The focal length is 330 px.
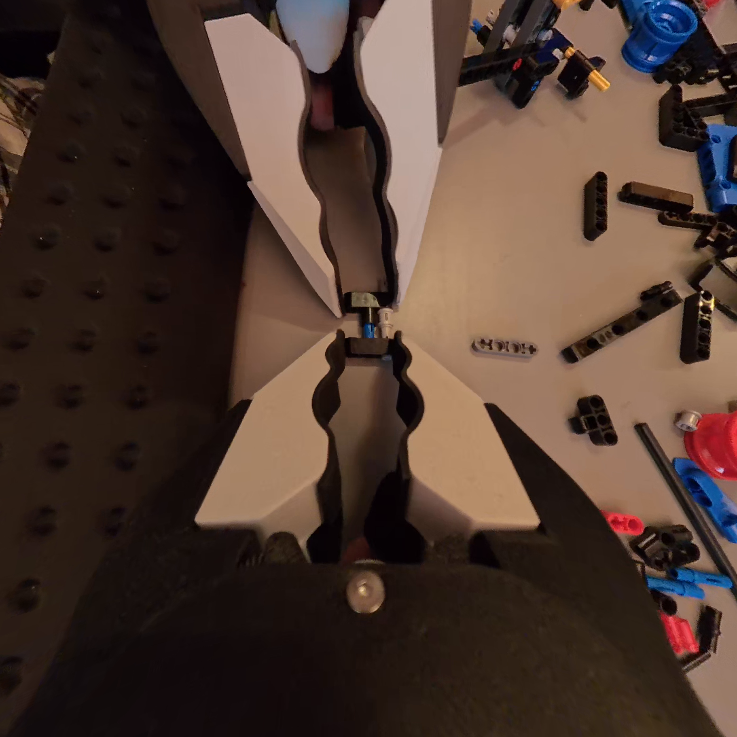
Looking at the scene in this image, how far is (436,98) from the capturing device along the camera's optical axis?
4.39 inches

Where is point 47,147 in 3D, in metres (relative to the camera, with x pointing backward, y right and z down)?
(-0.145, -0.144, -0.099)

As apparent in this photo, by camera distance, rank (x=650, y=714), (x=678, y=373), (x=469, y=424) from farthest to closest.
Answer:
(x=678, y=373) → (x=469, y=424) → (x=650, y=714)

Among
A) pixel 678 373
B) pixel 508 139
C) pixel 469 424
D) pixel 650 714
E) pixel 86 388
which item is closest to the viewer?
pixel 650 714

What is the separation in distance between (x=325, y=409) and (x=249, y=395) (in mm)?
60

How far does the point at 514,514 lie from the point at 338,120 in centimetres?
16.1

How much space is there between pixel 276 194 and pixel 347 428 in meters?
0.098

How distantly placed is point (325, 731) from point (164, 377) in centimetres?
12.2

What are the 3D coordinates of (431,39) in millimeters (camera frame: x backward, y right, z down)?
(-104, 20, -106)

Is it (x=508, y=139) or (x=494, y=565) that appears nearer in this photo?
(x=494, y=565)

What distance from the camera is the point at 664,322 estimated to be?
17.0 cm

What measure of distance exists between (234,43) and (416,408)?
0.400 ft

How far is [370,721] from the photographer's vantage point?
38mm

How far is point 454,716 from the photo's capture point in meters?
0.039

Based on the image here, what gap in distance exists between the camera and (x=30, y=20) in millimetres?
298

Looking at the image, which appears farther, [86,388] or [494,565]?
[86,388]

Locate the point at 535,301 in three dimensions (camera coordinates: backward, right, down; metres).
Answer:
(-0.168, 0.086, -0.035)

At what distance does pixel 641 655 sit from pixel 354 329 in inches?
5.28

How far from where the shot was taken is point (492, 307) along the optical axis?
0.543 feet

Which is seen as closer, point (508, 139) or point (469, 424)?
point (469, 424)

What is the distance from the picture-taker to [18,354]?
124mm

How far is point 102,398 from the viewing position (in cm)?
12.3

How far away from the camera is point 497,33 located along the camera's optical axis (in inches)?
7.19
